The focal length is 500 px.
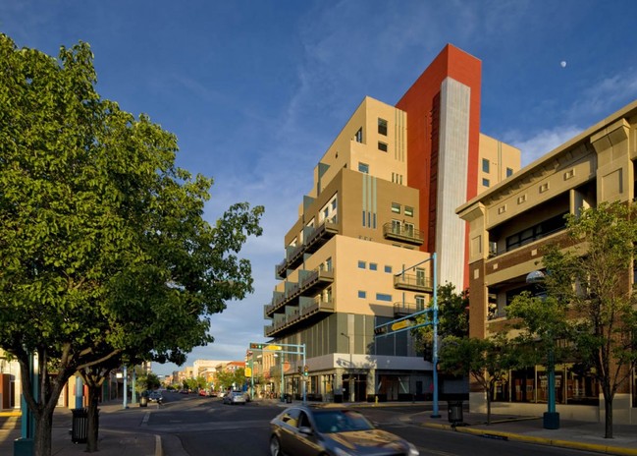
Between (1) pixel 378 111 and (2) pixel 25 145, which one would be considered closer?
(2) pixel 25 145

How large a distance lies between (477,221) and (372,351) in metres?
27.2

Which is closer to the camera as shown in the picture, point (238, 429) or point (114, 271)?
point (114, 271)

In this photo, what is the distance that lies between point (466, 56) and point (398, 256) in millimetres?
26941

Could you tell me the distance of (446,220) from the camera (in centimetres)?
6044

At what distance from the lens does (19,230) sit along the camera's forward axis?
347 inches

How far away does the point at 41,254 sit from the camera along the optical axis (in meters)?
9.28

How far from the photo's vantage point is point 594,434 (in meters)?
18.4

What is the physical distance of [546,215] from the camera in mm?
30125

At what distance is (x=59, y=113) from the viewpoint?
9969 millimetres

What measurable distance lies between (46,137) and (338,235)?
48.9 meters

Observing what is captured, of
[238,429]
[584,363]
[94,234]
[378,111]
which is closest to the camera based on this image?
[94,234]

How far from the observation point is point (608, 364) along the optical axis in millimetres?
17656

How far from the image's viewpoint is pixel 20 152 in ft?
29.2

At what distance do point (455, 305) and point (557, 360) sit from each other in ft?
70.5

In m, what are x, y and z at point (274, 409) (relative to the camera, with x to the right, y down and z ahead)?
(-3.60, 14.78, 41.12)

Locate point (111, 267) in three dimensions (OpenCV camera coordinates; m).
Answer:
(-4.15, 0.80, 10.10)

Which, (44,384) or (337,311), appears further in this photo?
(337,311)

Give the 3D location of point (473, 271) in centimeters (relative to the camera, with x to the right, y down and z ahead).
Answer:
(1074, 303, 3491)

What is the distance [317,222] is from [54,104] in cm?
5939

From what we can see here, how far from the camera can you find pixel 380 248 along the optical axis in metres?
60.0

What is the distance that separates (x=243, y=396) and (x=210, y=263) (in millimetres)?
46224

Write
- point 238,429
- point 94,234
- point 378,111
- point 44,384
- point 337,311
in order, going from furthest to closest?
point 378,111, point 337,311, point 238,429, point 44,384, point 94,234
